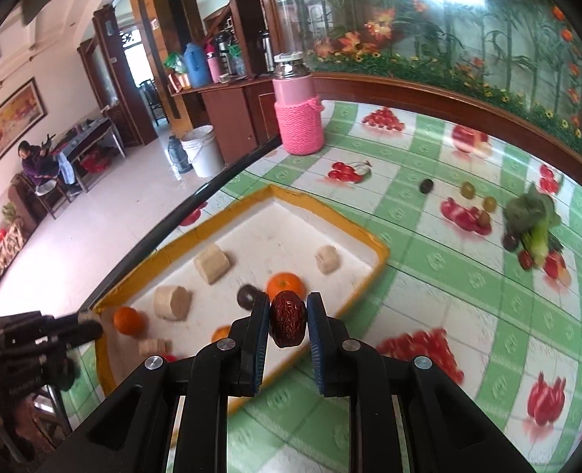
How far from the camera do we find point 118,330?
0.197 m

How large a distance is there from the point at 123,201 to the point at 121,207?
3.98 inches

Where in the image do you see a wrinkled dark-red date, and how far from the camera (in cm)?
(287, 319), 11.2 cm

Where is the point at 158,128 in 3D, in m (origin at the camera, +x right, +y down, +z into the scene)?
(-2.333, -1.919, 3.413)

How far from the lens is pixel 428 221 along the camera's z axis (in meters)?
0.272

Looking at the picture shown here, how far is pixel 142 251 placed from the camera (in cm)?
30.1

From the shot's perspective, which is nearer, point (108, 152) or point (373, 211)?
point (373, 211)

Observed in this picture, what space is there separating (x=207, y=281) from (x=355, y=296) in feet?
0.521

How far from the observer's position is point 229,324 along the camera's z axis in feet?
0.723

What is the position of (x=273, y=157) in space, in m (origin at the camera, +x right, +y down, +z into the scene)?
(-0.031, -0.147, 0.424)

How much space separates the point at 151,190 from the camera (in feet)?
6.386

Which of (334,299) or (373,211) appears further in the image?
(373,211)

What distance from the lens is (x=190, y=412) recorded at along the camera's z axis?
0.046 meters

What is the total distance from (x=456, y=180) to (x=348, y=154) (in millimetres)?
198

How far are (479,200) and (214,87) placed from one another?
151.7 centimetres

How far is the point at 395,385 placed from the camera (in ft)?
0.212

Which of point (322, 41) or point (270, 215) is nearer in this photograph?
point (270, 215)

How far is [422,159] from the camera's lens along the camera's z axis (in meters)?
0.366
